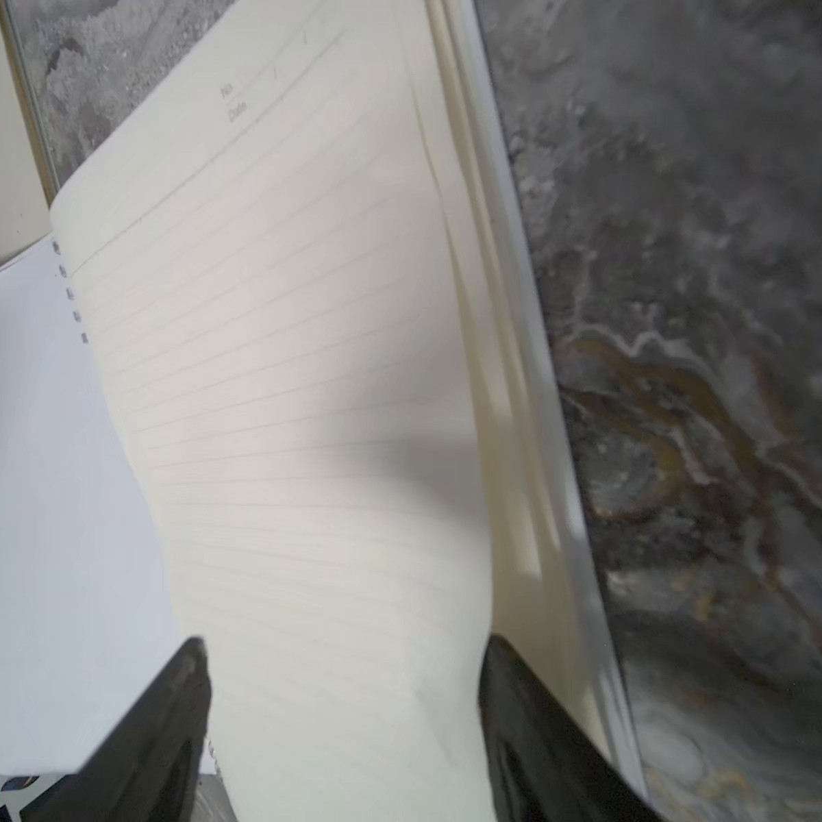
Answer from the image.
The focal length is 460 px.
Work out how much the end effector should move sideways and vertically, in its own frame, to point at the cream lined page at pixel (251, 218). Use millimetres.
Left: 28 millimetres, up: 74 millimetres.
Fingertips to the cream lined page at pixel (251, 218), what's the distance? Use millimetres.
About 107 millimetres.
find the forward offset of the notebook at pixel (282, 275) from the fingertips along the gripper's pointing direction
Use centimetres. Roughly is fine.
About 6 centimetres.
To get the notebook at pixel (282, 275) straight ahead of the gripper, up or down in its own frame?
Up.
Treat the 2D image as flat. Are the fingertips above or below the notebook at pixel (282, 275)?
Below.
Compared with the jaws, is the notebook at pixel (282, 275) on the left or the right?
Left.
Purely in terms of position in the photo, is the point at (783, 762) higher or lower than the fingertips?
Lower.
